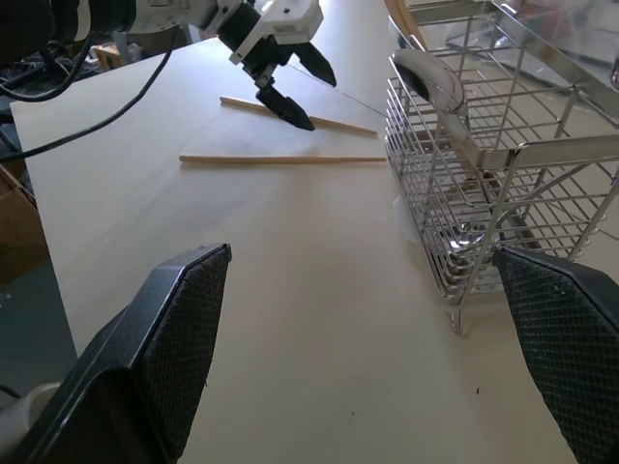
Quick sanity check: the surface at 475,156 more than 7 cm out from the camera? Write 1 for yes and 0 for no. 1
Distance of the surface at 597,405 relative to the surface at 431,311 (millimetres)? It comes to 212 mm.
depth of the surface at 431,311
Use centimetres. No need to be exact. Somewhere near 27 cm.
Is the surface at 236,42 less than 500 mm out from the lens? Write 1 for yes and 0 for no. 1
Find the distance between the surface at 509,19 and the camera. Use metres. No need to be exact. About 0.27 m from the camera.
